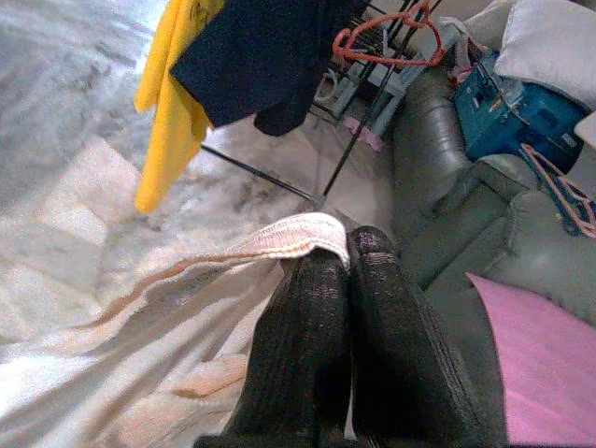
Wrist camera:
Question: Find the distance between the blue box at pixel (507, 116) and the camera.
Answer: roughly 104.0 cm

Question: Check which of the point at (551, 104) and the point at (492, 301) is farther from the camera.
Answer: the point at (551, 104)

Question: dist the point at (483, 310) to the blue box at pixel (507, 116)?
Answer: roughly 62.3 cm

Question: Which one is deeper in the image, the point at (533, 86) or the point at (483, 310)?
Answer: the point at (533, 86)

Question: Depth-wise, the point at (43, 170) or the point at (177, 110): which comes first?
Answer: the point at (177, 110)

Question: Check whether the distance from the camera to the point at (192, 237) exceeds 50 cm. True or false?
Answer: true

Question: Now find how far the point at (551, 104) is from the point at (192, 237).
Answer: roughly 104.4 cm

